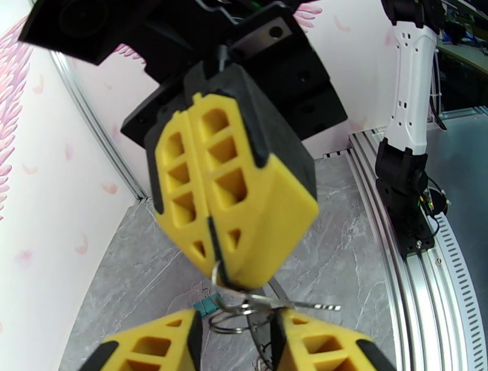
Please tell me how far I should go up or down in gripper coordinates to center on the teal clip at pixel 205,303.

28.5 centimetres down

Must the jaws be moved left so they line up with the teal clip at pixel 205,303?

Yes

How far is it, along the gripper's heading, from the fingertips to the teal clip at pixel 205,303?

22.3 centimetres

